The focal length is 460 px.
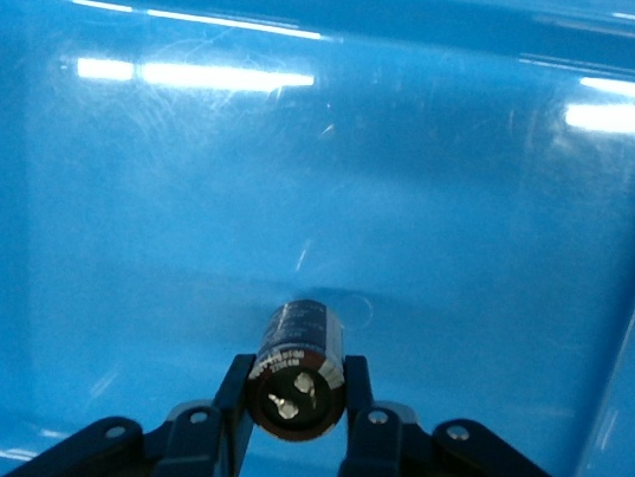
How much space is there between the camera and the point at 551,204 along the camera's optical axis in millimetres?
176

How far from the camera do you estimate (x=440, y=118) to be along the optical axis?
170 millimetres

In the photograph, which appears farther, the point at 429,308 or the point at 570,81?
the point at 429,308

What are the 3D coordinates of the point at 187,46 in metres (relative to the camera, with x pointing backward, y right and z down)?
(-0.170, -0.049, -0.072)

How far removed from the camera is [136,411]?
0.716ft

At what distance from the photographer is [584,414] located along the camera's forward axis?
0.658 feet

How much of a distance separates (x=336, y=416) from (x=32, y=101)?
0.165m

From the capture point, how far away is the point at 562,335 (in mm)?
191

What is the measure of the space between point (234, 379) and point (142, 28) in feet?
0.429

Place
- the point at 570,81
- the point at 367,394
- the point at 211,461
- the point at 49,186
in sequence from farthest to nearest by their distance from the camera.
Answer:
the point at 49,186, the point at 570,81, the point at 367,394, the point at 211,461

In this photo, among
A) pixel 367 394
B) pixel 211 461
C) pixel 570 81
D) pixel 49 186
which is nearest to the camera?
pixel 211 461

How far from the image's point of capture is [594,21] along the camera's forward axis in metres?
0.139

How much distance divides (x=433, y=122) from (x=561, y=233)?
68 millimetres

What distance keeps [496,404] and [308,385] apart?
0.111 m

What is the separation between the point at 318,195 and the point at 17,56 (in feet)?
0.421

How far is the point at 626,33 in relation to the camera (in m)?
0.142

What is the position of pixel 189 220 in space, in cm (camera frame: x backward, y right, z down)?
(-19.0, -5.2, -0.7)

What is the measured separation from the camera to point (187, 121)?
178 millimetres

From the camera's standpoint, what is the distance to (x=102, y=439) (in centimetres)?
10.8

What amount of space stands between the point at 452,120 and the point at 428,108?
10 millimetres

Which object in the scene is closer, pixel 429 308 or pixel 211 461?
pixel 211 461

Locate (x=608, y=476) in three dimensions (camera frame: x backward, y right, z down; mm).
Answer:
(-195, 125, 102)

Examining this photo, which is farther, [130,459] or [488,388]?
[488,388]
